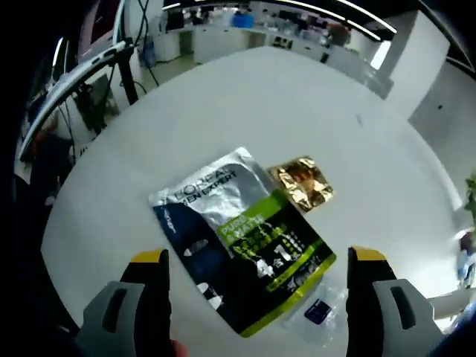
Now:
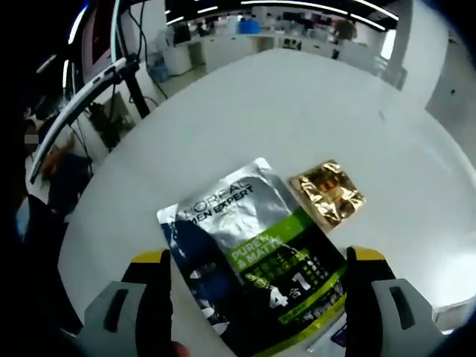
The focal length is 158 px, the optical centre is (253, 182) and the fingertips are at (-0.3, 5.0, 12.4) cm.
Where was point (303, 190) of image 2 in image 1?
[280, 179]
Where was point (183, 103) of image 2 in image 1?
[174, 91]
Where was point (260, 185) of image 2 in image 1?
[242, 171]
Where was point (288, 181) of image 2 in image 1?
[267, 170]
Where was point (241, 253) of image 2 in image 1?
[229, 229]
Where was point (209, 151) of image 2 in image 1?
[196, 139]
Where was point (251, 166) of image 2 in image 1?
[234, 154]
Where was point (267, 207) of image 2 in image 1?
[249, 190]
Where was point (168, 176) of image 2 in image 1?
[158, 161]
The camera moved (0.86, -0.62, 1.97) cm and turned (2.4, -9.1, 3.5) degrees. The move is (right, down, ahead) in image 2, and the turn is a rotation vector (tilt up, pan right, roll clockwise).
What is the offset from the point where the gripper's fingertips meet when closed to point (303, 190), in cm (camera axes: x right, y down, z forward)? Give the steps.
Match in image 1: (280, 179)
Lens distortion: small
Without the rotation = (280, 179) rotated by (-2.4, 9.1, -3.5) degrees = (307, 183)
Parallax in y = 183 − 190 = -7 px, too small to triangulate
Depth ≈ 14.2 cm
Right of the camera ≈ 4.7 cm
Down from the camera ≈ 0.7 cm
Offset = (right, down, depth) − fingertips = (4.7, 0.7, 14.2) − (-0.3, 5.0, 12.4) = (5.0, -4.3, 1.8) cm
Would the fingertips close on that exact spot? no
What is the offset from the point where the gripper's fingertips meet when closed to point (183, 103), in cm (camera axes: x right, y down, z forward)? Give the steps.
Match in image 1: (174, 91)
Lens distortion: too large to triangulate
Depth ≈ 24.7 cm
Right of the camera ≈ -13.0 cm
Down from the camera ≈ -14.8 cm
Offset = (right, down, depth) − fingertips = (-13.0, -14.8, 24.7) − (-0.3, 5.0, 12.4) = (-12.7, -19.8, 12.3) cm
Would the fingertips close on that exact spot? no
